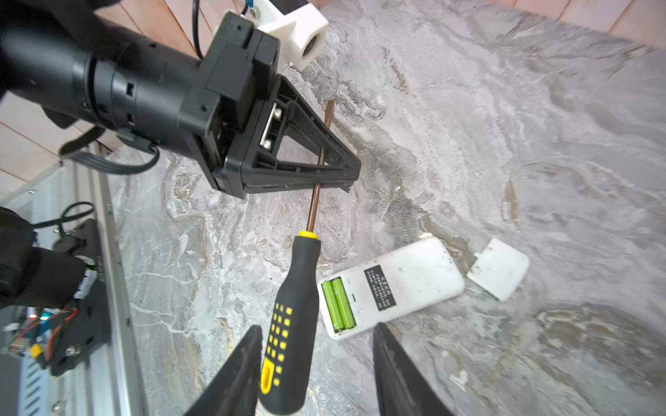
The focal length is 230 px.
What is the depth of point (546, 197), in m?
0.239
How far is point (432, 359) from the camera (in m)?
0.204
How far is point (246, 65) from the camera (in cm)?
11.4
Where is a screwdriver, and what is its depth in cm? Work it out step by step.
Pixel: (288, 354)
Edge pixels: (276, 295), (318, 302)
Apparent span = sqrt((318 - 276)**2 + (302 - 295)**2) = 43 px
True span ~ 2.5 cm
Distance = focal length * true span / apparent span = 230 * 2.5 / 43 = 13.4 cm
